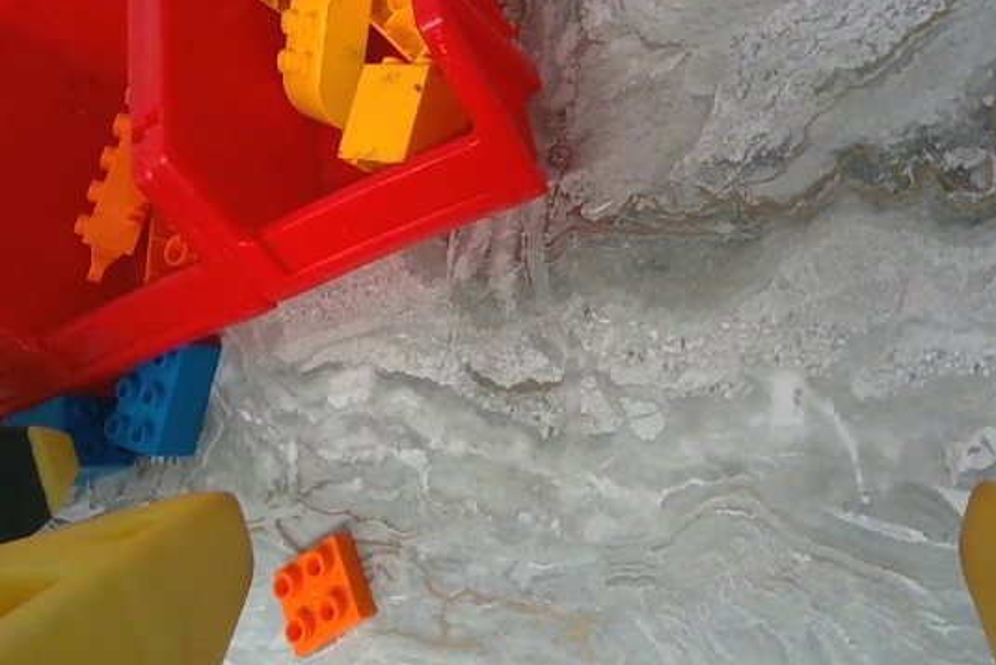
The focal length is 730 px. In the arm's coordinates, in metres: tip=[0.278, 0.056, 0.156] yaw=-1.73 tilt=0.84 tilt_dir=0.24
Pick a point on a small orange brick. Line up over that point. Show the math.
Small orange brick: pixel (321, 593)
Spot straight below the gripper: (795, 496)
Gap right in the image ≈ -0.169 m
Gap up in the image ≈ -0.031 m
Image right, in the arm's axes = (cos(yaw), sin(yaw)) = (cos(-1.73), sin(-1.73)) = (-0.159, -0.987)
Image up, in the arm's axes = (-sin(yaw), cos(yaw)) = (0.987, -0.159)
Move = gap right × image right + gap up × image up = -0.169 × (-0.159, -0.987) + (-0.031) × (0.987, -0.159) = (-0.004, 0.172) m
New position = tip + move = (0.278, 0.056) + (-0.004, 0.172) = (0.274, 0.228) m
Distance to move = √((-0.004)² + 0.172²) = 0.172 m
Already lined up (within 0.02 m)? 0.172 ≥ 0.02, so no
